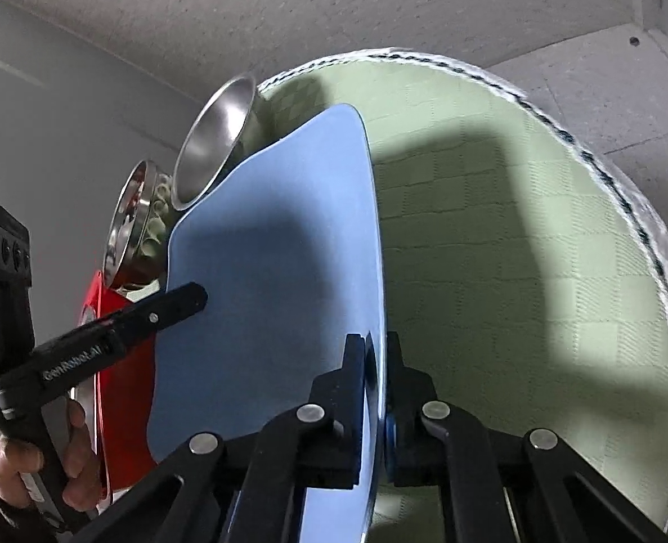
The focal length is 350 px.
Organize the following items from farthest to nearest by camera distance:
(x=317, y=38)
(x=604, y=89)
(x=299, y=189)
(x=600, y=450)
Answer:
(x=317, y=38) > (x=604, y=89) > (x=299, y=189) > (x=600, y=450)

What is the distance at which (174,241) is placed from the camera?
0.235m

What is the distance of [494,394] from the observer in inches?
4.76

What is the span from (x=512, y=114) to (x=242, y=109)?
0.223m

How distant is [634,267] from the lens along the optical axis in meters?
0.090

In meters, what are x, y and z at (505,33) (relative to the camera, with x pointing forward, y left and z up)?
(0.933, -0.598, 0.868)

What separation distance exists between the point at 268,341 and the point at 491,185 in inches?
6.04

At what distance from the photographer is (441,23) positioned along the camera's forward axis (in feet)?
3.110

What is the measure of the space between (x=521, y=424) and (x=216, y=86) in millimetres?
1546

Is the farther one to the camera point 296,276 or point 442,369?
point 296,276

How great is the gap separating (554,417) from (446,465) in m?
0.070

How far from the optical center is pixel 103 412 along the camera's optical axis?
210 millimetres

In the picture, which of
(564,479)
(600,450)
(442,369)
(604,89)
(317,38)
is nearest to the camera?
(564,479)

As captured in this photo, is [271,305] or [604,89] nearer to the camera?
[271,305]

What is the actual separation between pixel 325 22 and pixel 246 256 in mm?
1143

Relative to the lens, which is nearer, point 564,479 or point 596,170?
point 564,479

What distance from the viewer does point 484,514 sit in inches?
1.87

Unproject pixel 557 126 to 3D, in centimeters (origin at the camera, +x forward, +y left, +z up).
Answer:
(12.0, -9.6, 6.3)

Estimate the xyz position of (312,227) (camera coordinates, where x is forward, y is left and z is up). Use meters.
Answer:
(0.184, 0.011, 0.023)

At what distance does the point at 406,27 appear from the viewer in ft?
3.235

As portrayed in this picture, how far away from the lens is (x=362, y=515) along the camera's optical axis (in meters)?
0.094

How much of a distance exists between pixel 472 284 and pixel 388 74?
0.473 ft

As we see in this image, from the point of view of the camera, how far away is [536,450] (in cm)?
6.1
